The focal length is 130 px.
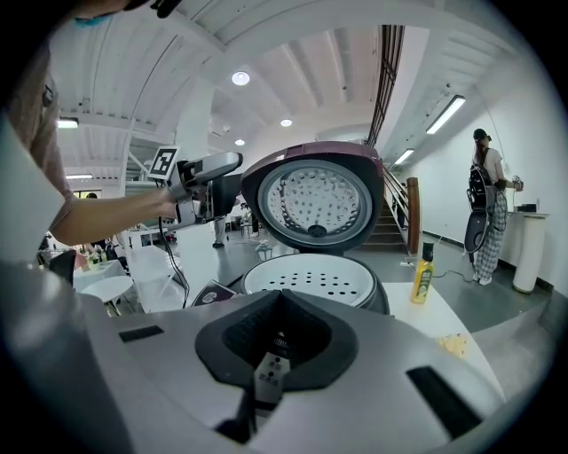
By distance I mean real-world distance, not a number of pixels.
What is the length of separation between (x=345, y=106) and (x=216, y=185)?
26.925 ft

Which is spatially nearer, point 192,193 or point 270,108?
point 192,193

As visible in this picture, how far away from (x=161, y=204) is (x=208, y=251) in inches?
44.05

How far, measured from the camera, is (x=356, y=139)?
20.480ft

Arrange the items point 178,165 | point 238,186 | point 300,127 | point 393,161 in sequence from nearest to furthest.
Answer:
point 178,165, point 238,186, point 393,161, point 300,127

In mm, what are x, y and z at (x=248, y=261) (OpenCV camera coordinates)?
(-673, 729, 2560)

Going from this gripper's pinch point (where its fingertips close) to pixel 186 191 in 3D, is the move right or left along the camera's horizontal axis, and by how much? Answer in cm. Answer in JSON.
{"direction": "left", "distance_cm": 14.7}

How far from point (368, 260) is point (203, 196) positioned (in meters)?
2.304

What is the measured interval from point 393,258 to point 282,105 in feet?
24.483

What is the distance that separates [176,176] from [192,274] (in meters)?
1.235

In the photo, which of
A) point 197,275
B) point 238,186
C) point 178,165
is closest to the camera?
point 178,165

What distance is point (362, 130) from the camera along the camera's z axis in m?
5.427

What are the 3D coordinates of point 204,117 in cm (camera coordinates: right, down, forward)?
(-78.8, -107.7, 102.1)

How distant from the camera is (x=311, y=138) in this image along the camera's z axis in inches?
248.70

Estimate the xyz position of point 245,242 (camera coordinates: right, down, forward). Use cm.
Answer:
(-119.3, 57.6, 414.8)

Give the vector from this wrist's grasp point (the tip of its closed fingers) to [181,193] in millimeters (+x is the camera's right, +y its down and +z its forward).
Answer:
(-155, -102, 75)

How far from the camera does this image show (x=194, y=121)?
3.124ft

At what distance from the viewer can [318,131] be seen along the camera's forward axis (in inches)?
237.80

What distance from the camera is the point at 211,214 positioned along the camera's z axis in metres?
0.254

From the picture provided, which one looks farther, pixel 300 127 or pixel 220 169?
pixel 300 127

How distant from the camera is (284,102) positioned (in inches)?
201.04

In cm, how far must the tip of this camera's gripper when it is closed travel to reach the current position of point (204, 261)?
130.2

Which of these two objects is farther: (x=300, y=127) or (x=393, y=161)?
(x=300, y=127)

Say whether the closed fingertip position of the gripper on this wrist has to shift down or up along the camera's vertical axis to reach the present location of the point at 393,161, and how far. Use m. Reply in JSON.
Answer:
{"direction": "up", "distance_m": 2.230}

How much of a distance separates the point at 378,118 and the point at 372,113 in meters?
3.383

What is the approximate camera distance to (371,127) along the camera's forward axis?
3.611m

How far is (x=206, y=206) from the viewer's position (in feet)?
0.813
